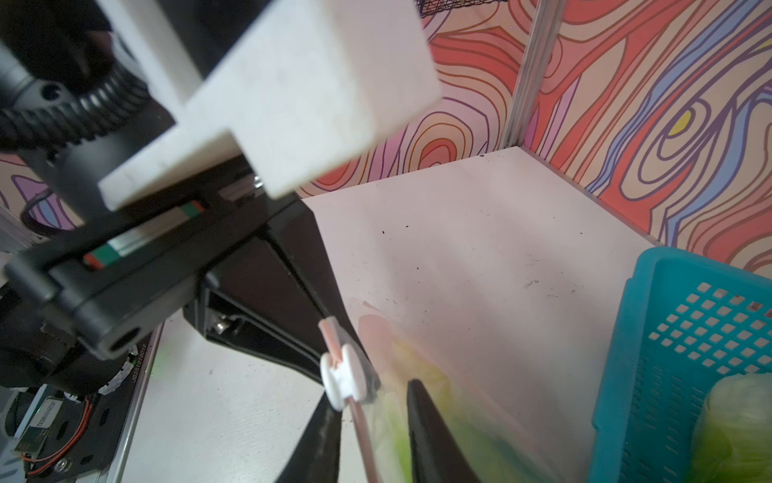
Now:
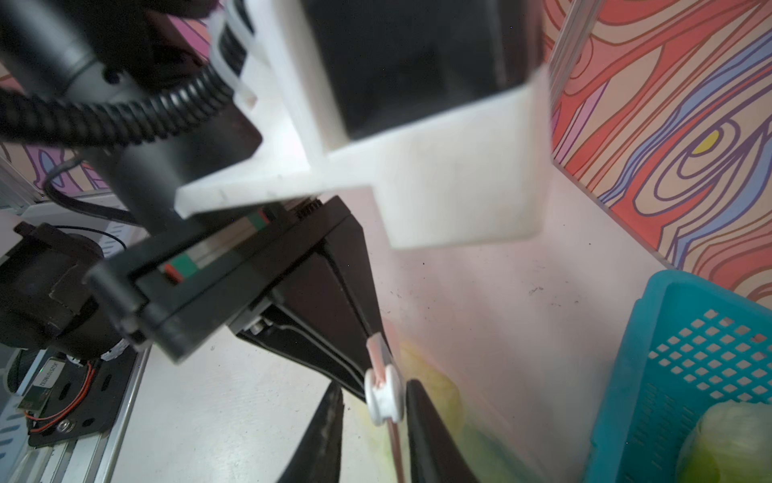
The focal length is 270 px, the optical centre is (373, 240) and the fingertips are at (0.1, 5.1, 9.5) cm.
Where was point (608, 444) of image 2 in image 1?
[610, 426]
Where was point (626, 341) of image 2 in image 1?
[619, 322]
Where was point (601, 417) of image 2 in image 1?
[601, 399]
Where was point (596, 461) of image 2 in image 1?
[599, 446]
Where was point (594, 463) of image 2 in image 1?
[598, 448]
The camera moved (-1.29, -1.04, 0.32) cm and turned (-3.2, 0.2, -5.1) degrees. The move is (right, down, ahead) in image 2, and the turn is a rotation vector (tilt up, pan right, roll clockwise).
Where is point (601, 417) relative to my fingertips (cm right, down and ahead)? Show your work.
Same point in image 1: (601, 399)
Lens distortion: small
Corrected for the turn = (601, 399) rotated by (3.2, -0.2, 5.1) degrees = (578, 398)
Disparity in x = 578 - 601 = -23 px
Pixels from centre = 578 - 373 = 205 px
Depth = (focal length · move right - pixels from centre · move ahead) / disparity = (270 · (-1.29) - 205 · 0.32) / (-23) = (-348.3 - 65.6) / (-23) = -413.9 / (-23) = 18.0 cm
Right of the camera ≈ 15.3 cm
Down from the camera ≈ 11.0 cm
Offset = (right, down, depth) - fingertips = (15.3, 11.0, 18.0) - (0.1, 5.1, 9.5) = (15.2, 5.9, 8.5) cm
Between the fingers? no
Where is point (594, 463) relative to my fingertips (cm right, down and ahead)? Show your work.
Same point in image 1: (598, 448)
Lens distortion: small
Corrected for the turn = (598, 448) rotated by (3.2, -0.2, 5.1) degrees = (569, 442)
Disparity in x = 569 - 594 = -25 px
Pixels from centre = 569 - 373 = 196 px
Depth = (focal length · move right - pixels from centre · move ahead) / disparity = (270 · (-1.29) - 196 · 0.32) / (-25) = (-348.3 - 62.72) / (-25) = -411.02 / (-25) = 16.4 cm
Right of the camera ≈ 13.5 cm
Down from the camera ≈ 12.6 cm
Offset = (right, down, depth) - fingertips = (13.5, 12.6, 16.4) - (0.1, 5.1, 9.5) = (13.4, 7.5, 6.9) cm
Between the fingers? no
